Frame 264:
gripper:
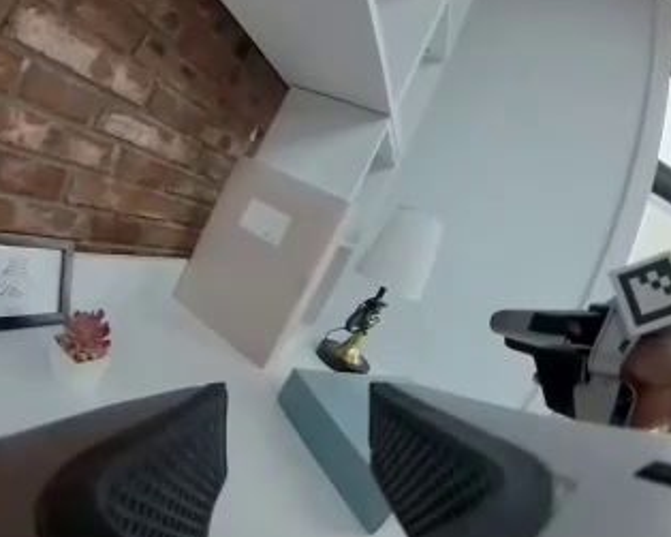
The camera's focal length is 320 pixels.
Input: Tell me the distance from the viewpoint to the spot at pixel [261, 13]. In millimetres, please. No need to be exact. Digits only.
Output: 369
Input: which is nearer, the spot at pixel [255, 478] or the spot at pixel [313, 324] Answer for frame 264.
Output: spot at pixel [255, 478]
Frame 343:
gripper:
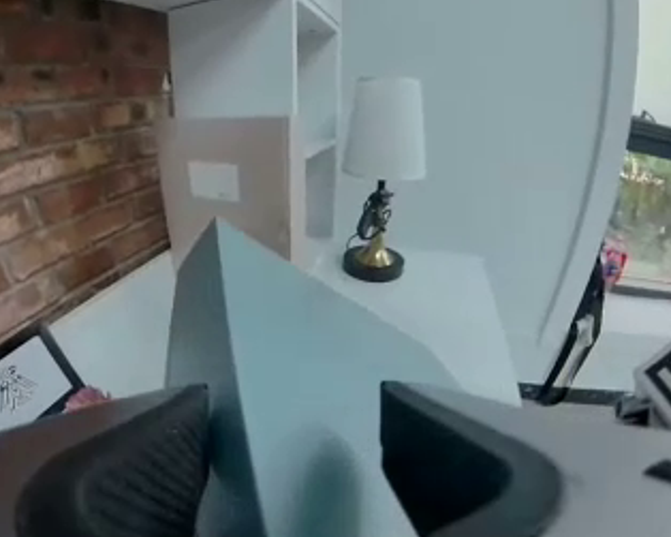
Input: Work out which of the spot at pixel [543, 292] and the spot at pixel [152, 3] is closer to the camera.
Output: spot at pixel [152, 3]
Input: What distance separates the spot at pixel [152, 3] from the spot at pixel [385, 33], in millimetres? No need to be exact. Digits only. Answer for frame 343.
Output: 728
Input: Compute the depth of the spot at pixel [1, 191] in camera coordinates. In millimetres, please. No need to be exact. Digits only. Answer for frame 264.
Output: 277
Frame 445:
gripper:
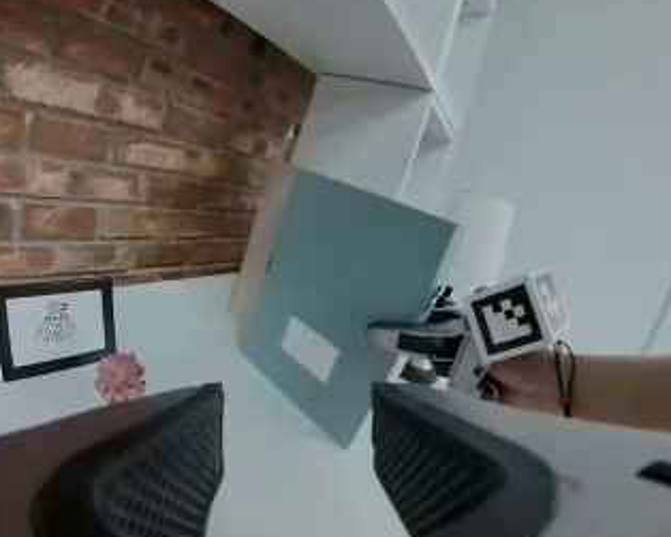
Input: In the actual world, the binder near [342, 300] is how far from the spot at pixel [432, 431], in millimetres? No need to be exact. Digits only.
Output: 342
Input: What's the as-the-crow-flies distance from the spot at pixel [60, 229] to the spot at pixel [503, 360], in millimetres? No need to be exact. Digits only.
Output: 559
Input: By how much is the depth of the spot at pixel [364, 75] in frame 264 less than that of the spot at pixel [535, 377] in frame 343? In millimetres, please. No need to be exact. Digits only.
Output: 822
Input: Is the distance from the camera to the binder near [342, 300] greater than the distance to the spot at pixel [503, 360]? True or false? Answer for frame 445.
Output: True
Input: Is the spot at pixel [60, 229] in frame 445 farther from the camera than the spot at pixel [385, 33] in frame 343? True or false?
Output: False
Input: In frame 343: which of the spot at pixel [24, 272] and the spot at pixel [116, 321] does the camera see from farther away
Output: spot at pixel [116, 321]
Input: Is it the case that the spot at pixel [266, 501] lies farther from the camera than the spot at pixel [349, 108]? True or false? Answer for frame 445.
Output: False
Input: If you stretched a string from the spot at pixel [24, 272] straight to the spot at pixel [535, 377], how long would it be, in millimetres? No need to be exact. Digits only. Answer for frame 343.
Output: 1649
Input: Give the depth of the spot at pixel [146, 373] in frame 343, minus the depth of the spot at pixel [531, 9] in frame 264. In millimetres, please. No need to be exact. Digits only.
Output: -613
